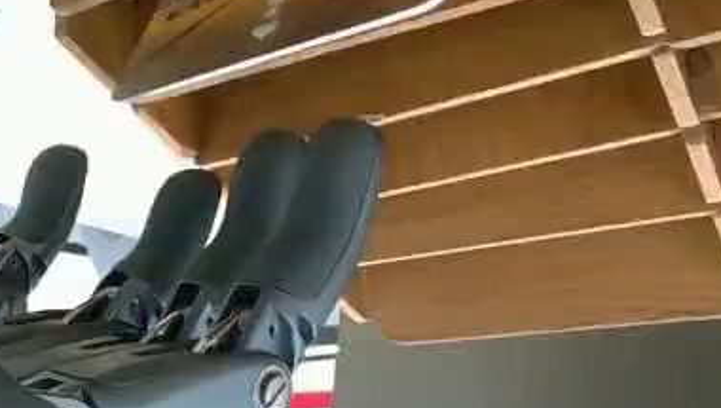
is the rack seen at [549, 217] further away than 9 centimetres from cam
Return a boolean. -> True
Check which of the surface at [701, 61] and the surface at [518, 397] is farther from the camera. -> The surface at [518, 397]
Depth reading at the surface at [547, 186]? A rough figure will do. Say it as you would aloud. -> Twenty centimetres
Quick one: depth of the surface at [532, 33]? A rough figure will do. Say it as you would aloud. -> Sixteen centimetres
